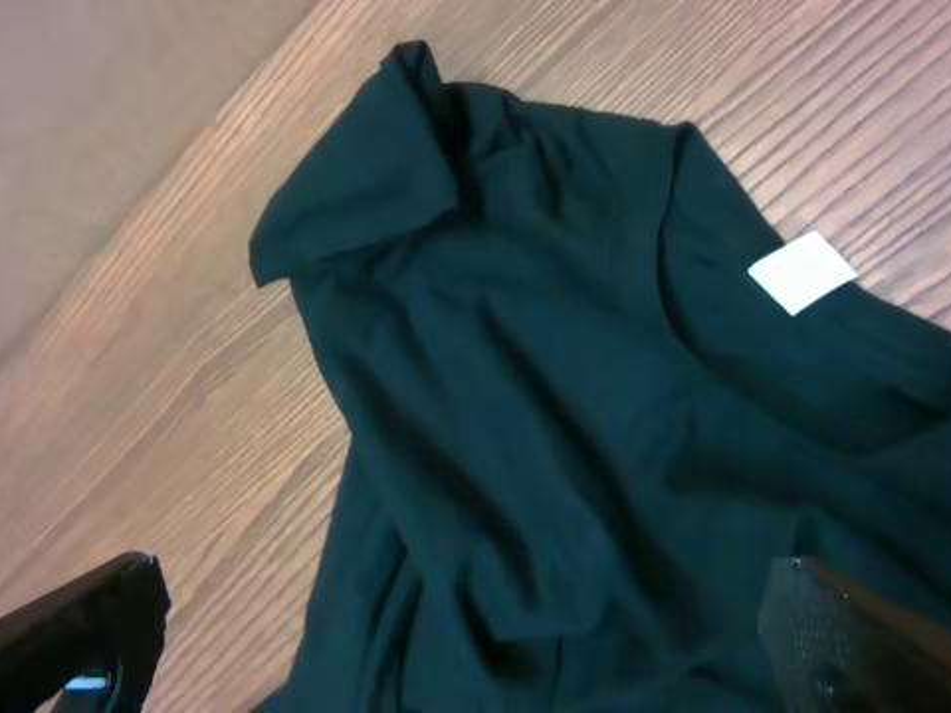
What lateral correction lines the TCP up with the shirt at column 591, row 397?
Answer:
Laterally, the shirt lies away from the gripper tips by 0.062 meters to the right.
From the fingertips, how far forward (along the gripper axis) is the shirt?
Answer:
The axial distance from the jaws to the shirt is 0.212 meters.
